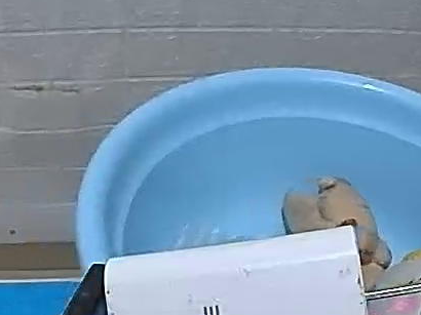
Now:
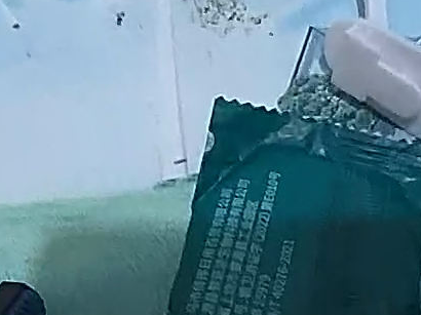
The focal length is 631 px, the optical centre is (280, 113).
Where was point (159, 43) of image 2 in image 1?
out of view
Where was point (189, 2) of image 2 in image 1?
out of view
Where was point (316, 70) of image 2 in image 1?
out of view
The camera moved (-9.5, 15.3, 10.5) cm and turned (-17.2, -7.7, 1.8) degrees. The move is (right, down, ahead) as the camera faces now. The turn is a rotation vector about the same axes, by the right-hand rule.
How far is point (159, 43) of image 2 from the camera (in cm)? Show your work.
Same point in image 1: out of view, so can't triangulate
Depth ≈ 16.4 cm
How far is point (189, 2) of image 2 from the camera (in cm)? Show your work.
Same point in image 1: out of view, so can't triangulate
Depth ≈ 17.4 cm
